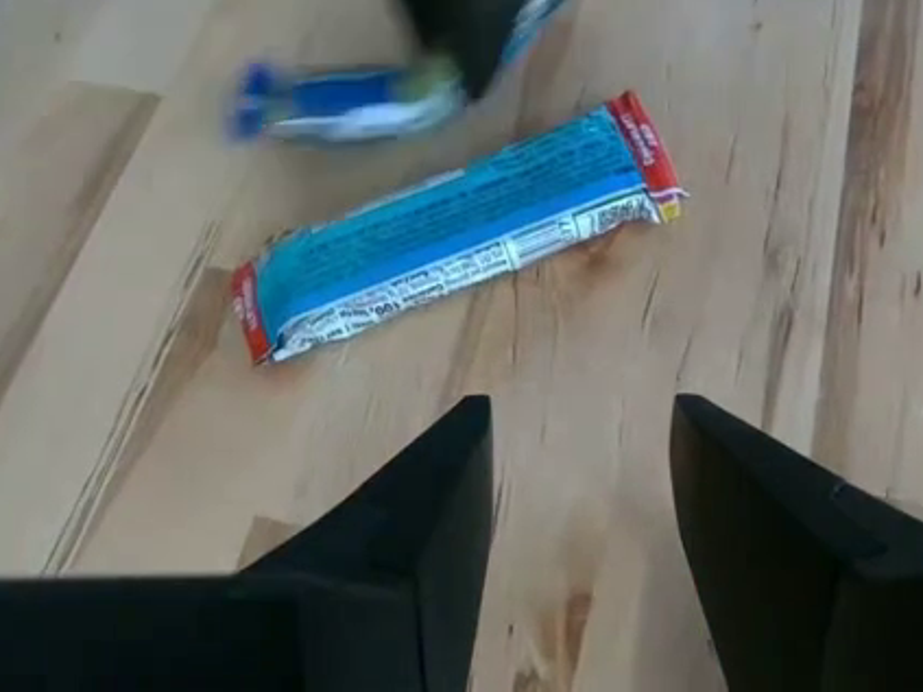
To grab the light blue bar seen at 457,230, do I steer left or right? left
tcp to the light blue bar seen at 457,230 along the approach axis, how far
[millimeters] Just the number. 85
